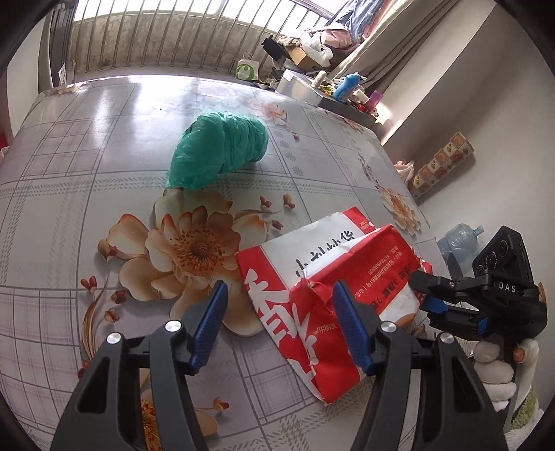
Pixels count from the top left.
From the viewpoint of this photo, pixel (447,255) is 40 inches away.
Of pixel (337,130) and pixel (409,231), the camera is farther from pixel (337,130).
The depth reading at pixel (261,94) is 13 inches.
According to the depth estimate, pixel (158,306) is 4 inches from the camera.
